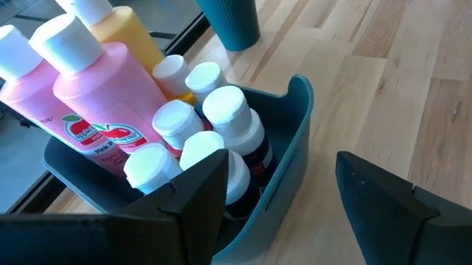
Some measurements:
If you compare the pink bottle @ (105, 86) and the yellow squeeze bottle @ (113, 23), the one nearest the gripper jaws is the pink bottle.
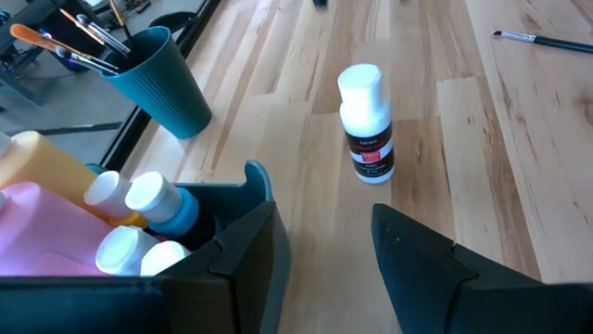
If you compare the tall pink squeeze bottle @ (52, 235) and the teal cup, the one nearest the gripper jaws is the tall pink squeeze bottle.
